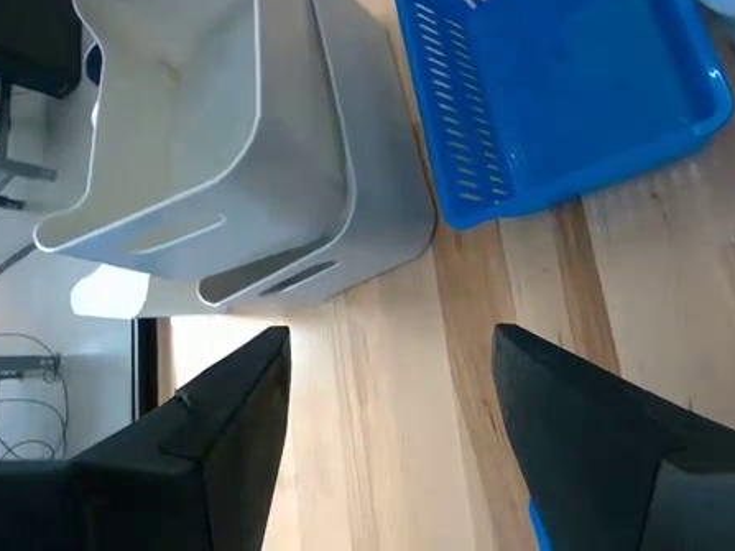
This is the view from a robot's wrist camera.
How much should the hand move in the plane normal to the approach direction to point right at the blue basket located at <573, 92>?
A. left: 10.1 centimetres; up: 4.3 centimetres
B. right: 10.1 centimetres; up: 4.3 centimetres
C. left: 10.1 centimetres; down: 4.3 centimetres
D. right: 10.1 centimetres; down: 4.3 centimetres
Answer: B.
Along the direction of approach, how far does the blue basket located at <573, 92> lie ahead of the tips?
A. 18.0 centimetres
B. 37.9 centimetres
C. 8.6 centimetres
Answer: A.
